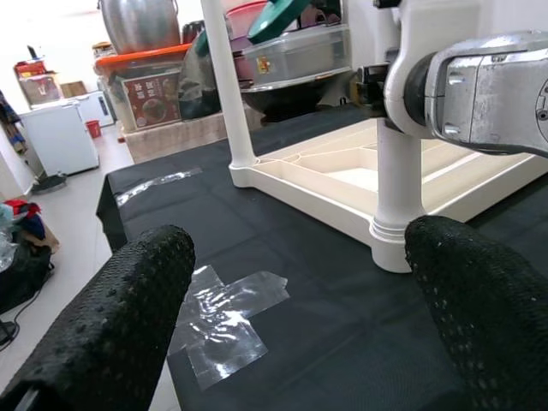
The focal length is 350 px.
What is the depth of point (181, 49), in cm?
132.5
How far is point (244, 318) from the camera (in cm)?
29.0
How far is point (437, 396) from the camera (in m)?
0.202
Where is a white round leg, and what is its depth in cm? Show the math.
Location: (400, 157)
Edge pixels: (378, 195), (420, 198)
Apparent size = √((420 − 378)² + (198 − 195)²) = 42 px
Physical size ≈ 3.3 cm
Depth = focal length × physical size ÷ apparent size = 350 × 3.3 ÷ 42 = 27.5 cm
